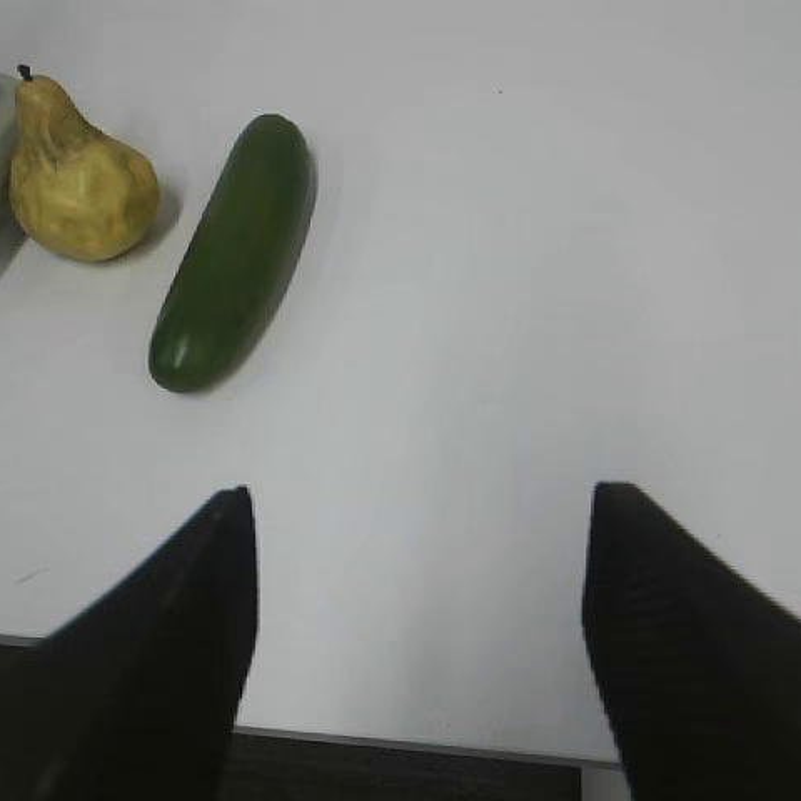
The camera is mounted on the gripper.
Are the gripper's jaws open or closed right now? Open, with a wide gap.
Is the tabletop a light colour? Yes, the tabletop is white or pale grey.
Is the tool tip left of the cucumber at (236, 251)? Return a boolean. false
Relative to the gripper, how far over to the left or right is the pear at (79, 176)? left by 0.165 meters
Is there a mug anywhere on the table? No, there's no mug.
